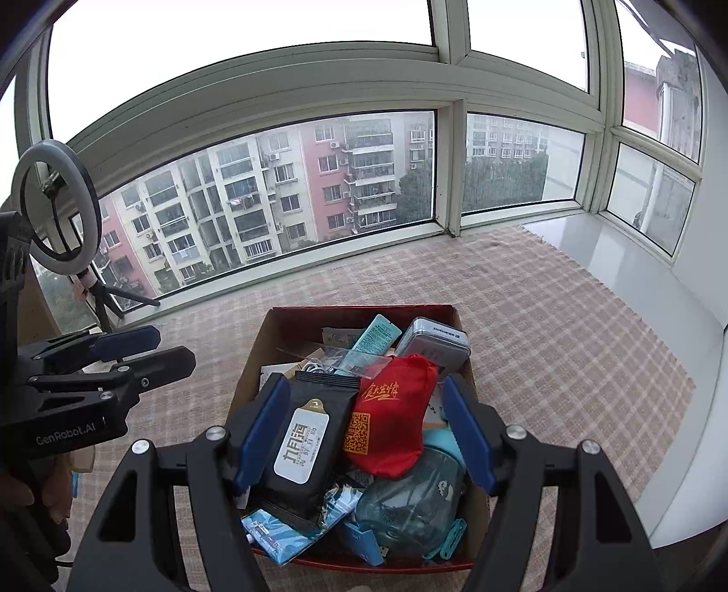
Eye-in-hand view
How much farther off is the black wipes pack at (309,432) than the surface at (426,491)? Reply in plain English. My estimate is 2.2 inches.
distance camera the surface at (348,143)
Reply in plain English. It's about 19.7 inches away.
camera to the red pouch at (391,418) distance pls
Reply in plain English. Estimated at 8.1 inches.
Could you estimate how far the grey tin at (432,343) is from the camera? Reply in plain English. The camera is 10.8 inches from the grey tin at (432,343).
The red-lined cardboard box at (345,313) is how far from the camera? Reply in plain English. 14.4 inches.
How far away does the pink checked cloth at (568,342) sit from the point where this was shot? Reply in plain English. It's 15.1 inches away.
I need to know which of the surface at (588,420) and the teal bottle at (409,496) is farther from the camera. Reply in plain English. The surface at (588,420), by depth.
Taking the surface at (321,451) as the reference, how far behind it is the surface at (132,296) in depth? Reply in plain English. Depth difference is 9.1 inches.
